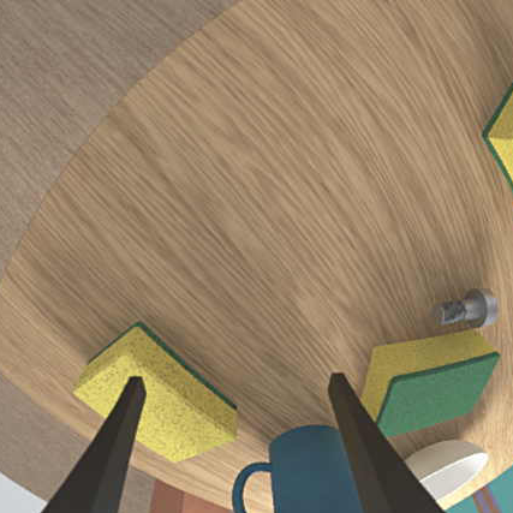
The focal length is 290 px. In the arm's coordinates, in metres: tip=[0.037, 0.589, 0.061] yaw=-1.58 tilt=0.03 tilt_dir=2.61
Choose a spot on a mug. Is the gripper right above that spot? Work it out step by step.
Mug: pixel (306, 493)
Where the gripper would land: (237, 280)
Offset right in the image ~ 0.051 m
Offset up in the image ~ -0.150 m
Image right, in the arm's axes = (cos(yaw), sin(yaw)) = (cos(-1.58), sin(-1.58)) = (-0.009, -1.000)
Image up, in the arm's axes = (-sin(yaw), cos(yaw)) = (1.000, -0.009)
Move = offset right * image right + offset up * image up = 0.051 * (-0.009, -1.000) + (-0.150) * (1.000, -0.009) = (-0.150, -0.050) m
Target = tip + move = (0.037, 0.589) + (-0.150, -0.050) = (-0.113, 0.539) m
Distance to move = sqrt((-0.150)**2 + (-0.050)**2) = 0.158 m
Lined up (within 0.02 m)? 0.158 >= 0.02, so no
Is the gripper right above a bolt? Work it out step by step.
Bolt: pixel (469, 309)
Where the gripper would land: (237, 280)
Offset right in the image ~ 0.167 m
Offset up in the image ~ -0.013 m
Image right, in the arm's axes = (cos(yaw), sin(yaw)) = (cos(-1.58), sin(-1.58)) = (-0.009, -1.000)
Image up, in the arm's axes = (-sin(yaw), cos(yaw)) = (1.000, -0.009)
Move = offset right * image right + offset up * image up = 0.167 * (-0.009, -1.000) + (-0.013) * (1.000, -0.009) = (-0.015, -0.167) m
Target = tip + move = (0.037, 0.589) + (-0.015, -0.167) = (0.022, 0.422) m
Distance to move = sqrt((-0.015)**2 + (-0.167)**2) = 0.168 m
Lined up (within 0.02 m)? 0.168 >= 0.02, so no
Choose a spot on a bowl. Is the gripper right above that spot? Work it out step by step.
Bowl: pixel (442, 459)
Where the gripper would land: (237, 280)
Offset right in the image ~ 0.224 m
Offset up in the image ~ -0.199 m
Image right, in the arm's axes = (cos(yaw), sin(yaw)) = (cos(-1.58), sin(-1.58)) = (-0.009, -1.000)
Image up, in the arm's axes = (-sin(yaw), cos(yaw)) = (1.000, -0.009)
Move = offset right * image right + offset up * image up = 0.224 * (-0.009, -1.000) + (-0.199) * (1.000, -0.009) = (-0.201, -0.222) m
Target = tip + move = (0.037, 0.589) + (-0.201, -0.222) = (-0.164, 0.367) m
Distance to move = sqrt((-0.201)**2 + (-0.222)**2) = 0.299 m
Lined up (within 0.02 m)? 0.299 >= 0.02, so no
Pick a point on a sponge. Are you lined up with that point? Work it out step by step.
Sponge: pixel (172, 395)
Where the gripper would land: (237, 280)
Offset right in the image ~ -0.042 m
Offset up in the image ~ -0.064 m
Image right, in the arm's axes = (cos(yaw), sin(yaw)) = (cos(-1.58), sin(-1.58)) = (-0.009, -1.000)
Image up, in the arm's axes = (-sin(yaw), cos(yaw)) = (1.000, -0.009)
Move = offset right * image right + offset up * image up = -0.042 * (-0.009, -1.000) + (-0.064) * (1.000, -0.009) = (-0.064, 0.043) m
Target = tip + move = (0.037, 0.589) + (-0.064, 0.043) = (-0.027, 0.632) m
Distance to move = sqrt((-0.064)**2 + 0.043**2) = 0.077 m
Lined up (within 0.02 m)? 0.077 >= 0.02, so no
